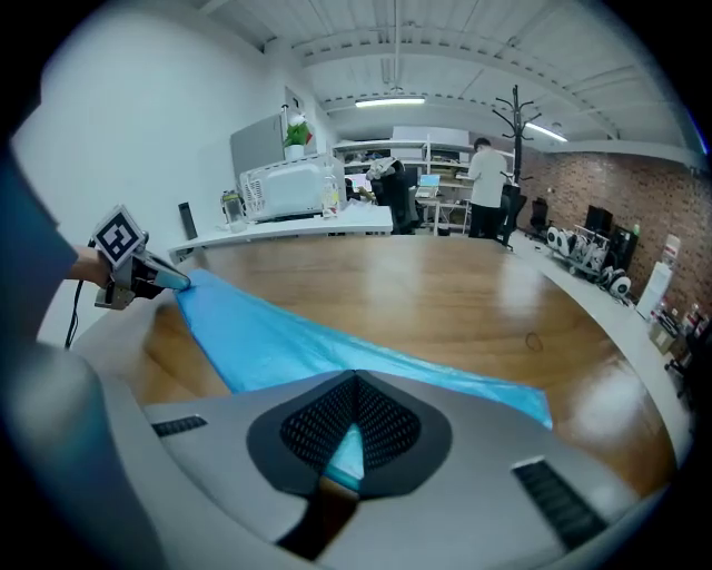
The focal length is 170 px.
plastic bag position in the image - (266, 334)
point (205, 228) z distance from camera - 88.9 centimetres
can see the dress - false
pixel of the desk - (445, 290)
